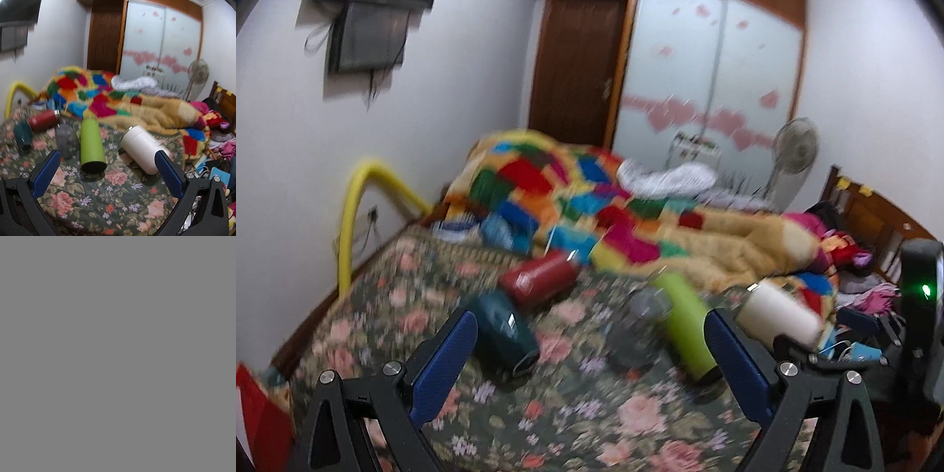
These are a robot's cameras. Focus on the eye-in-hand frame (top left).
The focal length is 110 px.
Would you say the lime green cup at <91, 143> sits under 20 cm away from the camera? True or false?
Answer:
False
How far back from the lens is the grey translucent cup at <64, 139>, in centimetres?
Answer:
The camera is 26.0 cm from the grey translucent cup at <64, 139>.
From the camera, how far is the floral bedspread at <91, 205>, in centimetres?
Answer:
I'd say 19.8 cm.
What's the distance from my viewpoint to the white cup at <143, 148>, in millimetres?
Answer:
Roughly 271 mm from the viewpoint.
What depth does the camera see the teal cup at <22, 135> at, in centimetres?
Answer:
That's 25.1 cm.
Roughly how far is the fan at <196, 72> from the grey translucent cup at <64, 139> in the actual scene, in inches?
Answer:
That's roughly 71.4 in.
